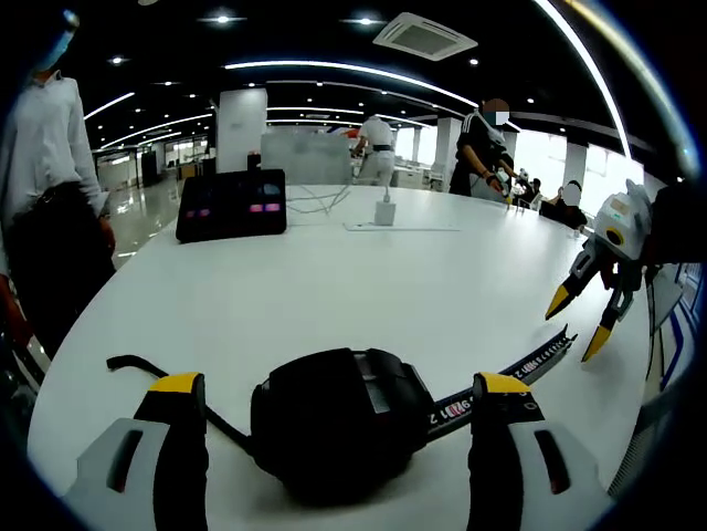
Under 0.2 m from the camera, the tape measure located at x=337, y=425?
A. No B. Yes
B. Yes
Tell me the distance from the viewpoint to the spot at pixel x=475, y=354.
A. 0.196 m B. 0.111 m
A. 0.196 m
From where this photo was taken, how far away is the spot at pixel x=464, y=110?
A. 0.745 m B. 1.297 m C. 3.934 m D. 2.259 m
C. 3.934 m
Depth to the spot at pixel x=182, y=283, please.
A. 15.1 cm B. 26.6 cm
B. 26.6 cm
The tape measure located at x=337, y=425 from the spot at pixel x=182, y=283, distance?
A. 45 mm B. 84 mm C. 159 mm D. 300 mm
D. 300 mm
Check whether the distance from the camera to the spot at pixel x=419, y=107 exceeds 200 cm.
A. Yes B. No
A. Yes
